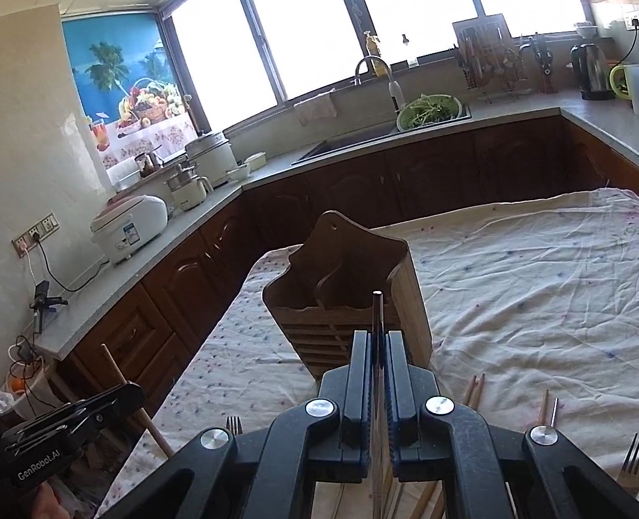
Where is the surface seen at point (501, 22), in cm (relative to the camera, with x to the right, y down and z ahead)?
(79.2, -111.1, 113.1)

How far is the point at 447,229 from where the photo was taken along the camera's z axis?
0.557 metres

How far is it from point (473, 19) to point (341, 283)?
5.108 feet

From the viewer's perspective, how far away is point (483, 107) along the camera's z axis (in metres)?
1.216

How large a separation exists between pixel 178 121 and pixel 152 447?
87.34 inches

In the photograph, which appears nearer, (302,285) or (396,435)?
(396,435)

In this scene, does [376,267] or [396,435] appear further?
[376,267]

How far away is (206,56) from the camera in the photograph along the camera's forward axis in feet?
6.654

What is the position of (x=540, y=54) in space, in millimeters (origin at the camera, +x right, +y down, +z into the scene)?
(941, -923, 1075)

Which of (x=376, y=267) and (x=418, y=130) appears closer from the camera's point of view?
(x=376, y=267)

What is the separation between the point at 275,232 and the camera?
5.434 feet

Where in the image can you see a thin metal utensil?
[378, 325]

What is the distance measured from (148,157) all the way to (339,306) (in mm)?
1853

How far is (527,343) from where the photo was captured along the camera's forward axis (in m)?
0.312

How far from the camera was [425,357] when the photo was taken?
13.59 inches

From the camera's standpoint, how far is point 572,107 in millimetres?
844

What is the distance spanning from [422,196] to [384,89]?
69.5cm

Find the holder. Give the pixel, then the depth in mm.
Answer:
[350,293], 347 mm

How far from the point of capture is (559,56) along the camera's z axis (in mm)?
1065
